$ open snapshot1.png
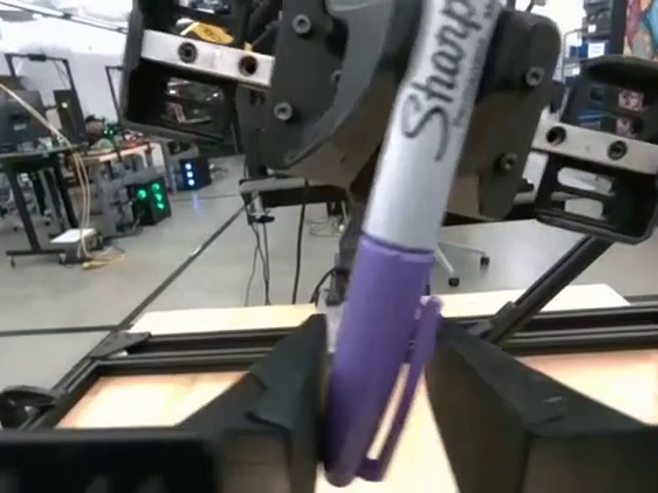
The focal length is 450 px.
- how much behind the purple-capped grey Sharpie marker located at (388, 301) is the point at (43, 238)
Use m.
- 4.19 metres.
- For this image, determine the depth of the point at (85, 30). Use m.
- 4.87 metres.
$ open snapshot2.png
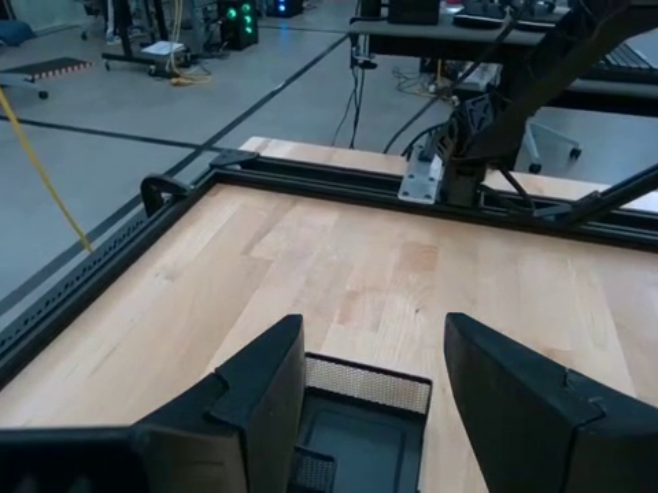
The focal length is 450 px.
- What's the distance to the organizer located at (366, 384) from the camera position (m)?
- 0.36 metres.
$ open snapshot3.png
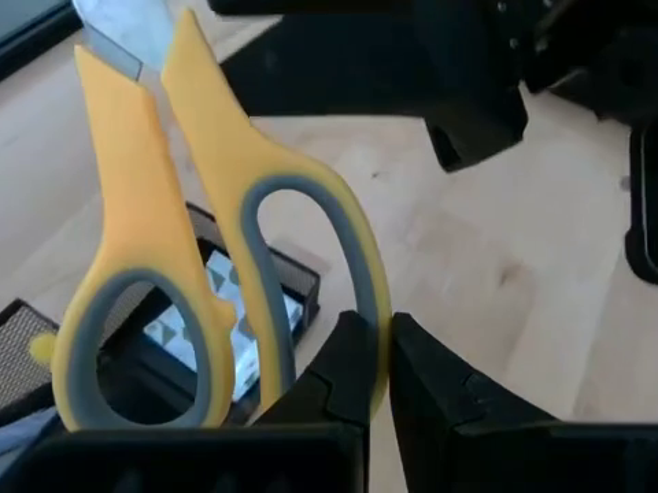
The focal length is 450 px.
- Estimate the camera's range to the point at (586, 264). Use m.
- 0.34 metres.
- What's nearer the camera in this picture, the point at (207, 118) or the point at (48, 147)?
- The point at (207, 118).
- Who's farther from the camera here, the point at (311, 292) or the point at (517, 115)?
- The point at (311, 292).
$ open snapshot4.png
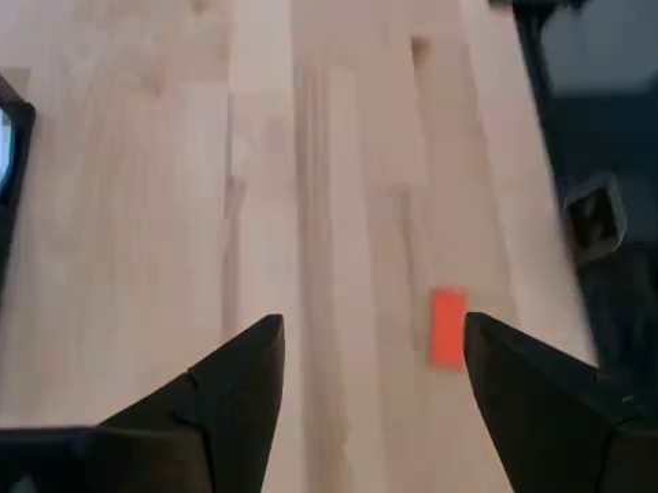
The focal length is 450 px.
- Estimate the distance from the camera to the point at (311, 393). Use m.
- 0.26 metres.
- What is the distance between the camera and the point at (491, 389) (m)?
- 0.09 metres.
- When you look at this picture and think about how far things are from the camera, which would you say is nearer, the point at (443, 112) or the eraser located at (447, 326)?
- The eraser located at (447, 326).
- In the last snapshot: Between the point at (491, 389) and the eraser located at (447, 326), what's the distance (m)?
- 0.18 metres.
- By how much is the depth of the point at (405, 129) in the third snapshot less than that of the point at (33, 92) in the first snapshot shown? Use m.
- 3.89 metres.
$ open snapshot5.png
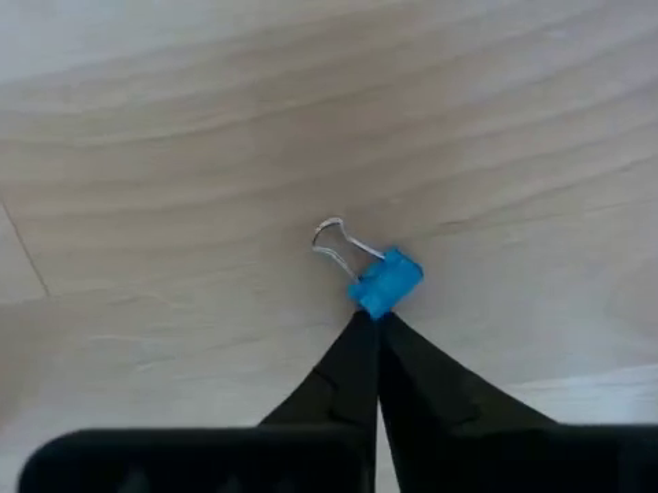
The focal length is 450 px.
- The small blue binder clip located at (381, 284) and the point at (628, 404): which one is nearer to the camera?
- The small blue binder clip located at (381, 284).
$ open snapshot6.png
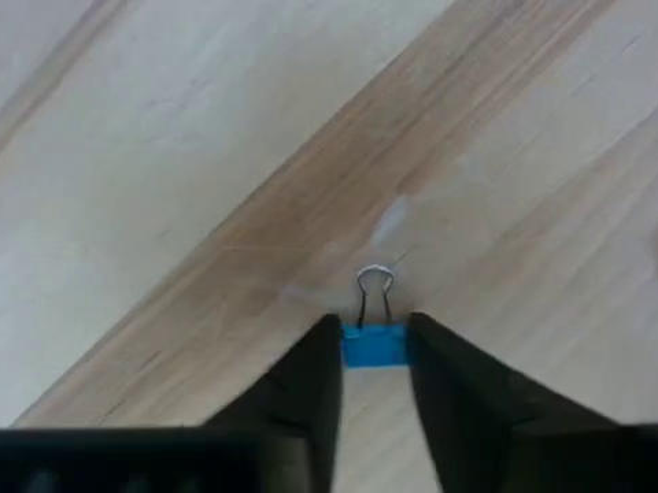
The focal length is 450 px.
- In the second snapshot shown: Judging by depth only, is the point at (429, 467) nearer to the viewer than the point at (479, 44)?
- Yes.
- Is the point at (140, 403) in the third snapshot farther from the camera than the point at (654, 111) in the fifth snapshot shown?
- Yes.
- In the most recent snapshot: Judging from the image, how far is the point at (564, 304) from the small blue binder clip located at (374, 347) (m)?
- 0.05 metres.
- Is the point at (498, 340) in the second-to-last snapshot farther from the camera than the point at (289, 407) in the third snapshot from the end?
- No.
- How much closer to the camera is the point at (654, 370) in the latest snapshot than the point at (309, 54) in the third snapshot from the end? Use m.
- 0.22 metres.
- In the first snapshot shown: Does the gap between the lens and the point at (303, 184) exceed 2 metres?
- No.
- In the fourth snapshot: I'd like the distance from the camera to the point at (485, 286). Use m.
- 0.29 metres.
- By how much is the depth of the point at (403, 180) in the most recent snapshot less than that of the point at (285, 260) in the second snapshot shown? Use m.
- 0.44 metres.
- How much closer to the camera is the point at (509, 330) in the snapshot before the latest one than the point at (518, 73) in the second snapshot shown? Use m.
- 0.34 metres.
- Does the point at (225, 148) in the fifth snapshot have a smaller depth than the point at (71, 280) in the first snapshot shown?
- Yes.
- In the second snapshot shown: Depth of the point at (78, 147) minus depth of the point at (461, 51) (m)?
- 1.88 metres.
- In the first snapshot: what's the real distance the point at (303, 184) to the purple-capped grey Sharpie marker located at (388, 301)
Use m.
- 0.95 metres.
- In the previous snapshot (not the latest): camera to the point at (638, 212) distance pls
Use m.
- 0.09 metres.
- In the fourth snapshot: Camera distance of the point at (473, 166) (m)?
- 0.32 metres.
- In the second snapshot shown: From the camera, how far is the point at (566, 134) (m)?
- 2.96 metres.
